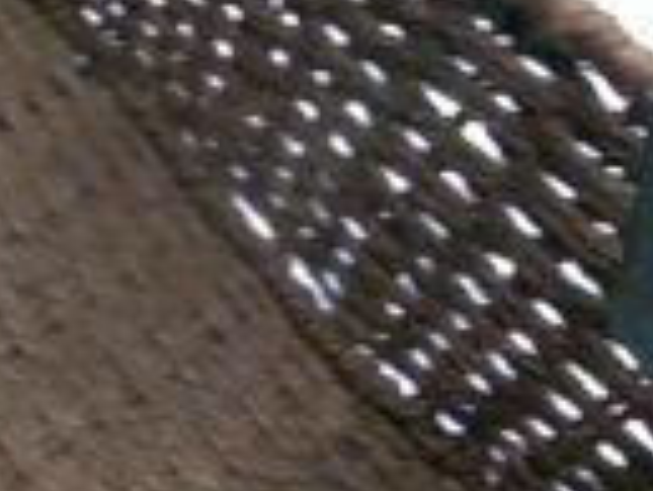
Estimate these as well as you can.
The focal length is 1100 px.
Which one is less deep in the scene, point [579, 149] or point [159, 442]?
point [579, 149]
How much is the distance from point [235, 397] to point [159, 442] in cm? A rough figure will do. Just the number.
2
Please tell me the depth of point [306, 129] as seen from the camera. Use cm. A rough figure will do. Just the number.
24
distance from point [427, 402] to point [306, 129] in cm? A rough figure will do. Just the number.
7
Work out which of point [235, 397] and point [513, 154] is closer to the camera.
point [513, 154]
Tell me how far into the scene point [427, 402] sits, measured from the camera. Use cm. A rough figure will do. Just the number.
26
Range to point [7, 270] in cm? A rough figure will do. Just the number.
25
